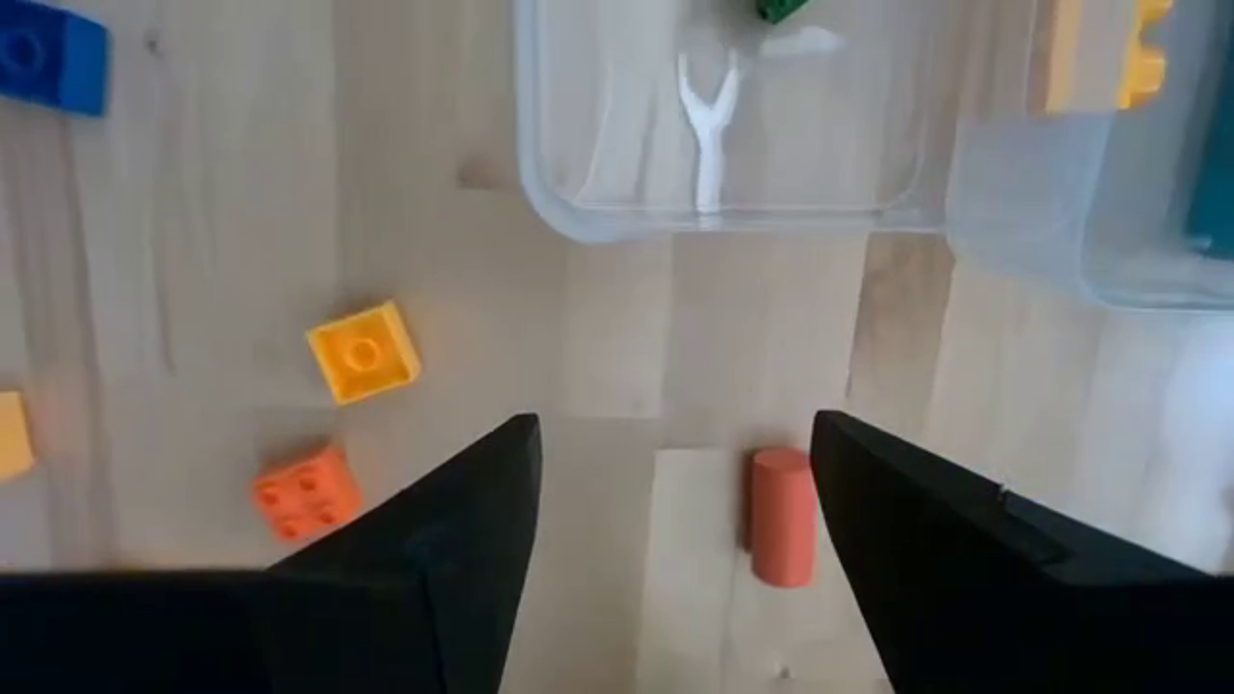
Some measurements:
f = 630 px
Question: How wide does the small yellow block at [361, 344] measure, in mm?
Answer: Best guess: 34mm.

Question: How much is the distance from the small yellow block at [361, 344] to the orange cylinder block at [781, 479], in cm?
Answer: I get 19.0cm.

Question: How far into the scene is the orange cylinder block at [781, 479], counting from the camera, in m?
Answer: Its depth is about 0.284m.

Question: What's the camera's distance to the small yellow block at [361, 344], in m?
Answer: Approximately 0.245m.

